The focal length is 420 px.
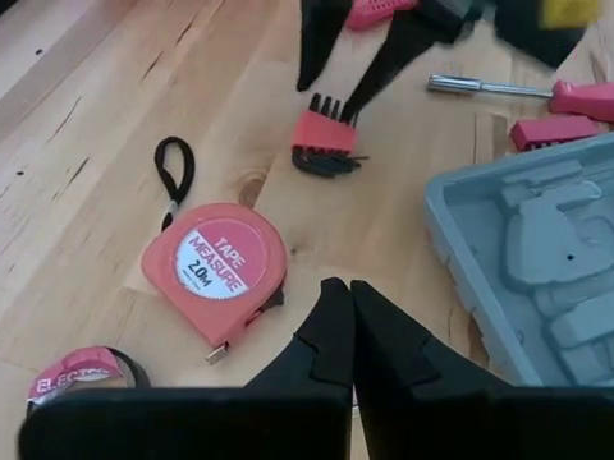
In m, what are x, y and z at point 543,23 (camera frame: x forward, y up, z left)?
(0.157, 0.079, -0.091)

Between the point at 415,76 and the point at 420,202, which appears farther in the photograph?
the point at 415,76

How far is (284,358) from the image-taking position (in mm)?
66

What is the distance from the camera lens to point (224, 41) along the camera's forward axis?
0.294 meters

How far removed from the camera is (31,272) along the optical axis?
20.1 cm

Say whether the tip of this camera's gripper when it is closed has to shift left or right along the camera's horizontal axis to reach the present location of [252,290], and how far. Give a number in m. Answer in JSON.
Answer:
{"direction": "left", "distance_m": 0.036}

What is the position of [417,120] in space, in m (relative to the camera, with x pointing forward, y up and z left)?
(0.263, 0.070, -0.071)

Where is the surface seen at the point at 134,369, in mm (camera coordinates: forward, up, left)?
(171, -58, 71)

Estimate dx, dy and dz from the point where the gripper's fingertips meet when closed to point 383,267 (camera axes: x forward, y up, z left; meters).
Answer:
(0.101, 0.001, -0.027)

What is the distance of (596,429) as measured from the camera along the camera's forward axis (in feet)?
0.115

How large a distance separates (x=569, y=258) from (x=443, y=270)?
0.205 ft

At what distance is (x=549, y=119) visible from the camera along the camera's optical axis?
258 millimetres

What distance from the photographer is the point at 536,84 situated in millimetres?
286

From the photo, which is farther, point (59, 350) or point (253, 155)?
point (253, 155)

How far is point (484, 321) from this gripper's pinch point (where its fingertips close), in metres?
0.101

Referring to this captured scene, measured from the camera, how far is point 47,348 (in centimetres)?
18.3

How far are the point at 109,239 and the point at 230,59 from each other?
150 mm

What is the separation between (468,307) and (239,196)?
0.130 meters

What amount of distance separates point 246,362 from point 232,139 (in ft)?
0.430

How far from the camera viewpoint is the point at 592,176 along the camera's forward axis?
0.232m

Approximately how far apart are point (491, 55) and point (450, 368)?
0.302 metres

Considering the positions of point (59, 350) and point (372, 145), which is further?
point (372, 145)

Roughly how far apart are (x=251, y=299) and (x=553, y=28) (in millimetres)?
161

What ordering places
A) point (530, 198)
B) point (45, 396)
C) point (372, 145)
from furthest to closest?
point (372, 145)
point (530, 198)
point (45, 396)

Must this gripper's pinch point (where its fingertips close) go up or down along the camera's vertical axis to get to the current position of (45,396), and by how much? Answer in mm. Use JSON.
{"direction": "down", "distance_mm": 45}

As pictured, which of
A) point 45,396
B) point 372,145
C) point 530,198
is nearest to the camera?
point 45,396

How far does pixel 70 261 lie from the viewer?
0.205 m
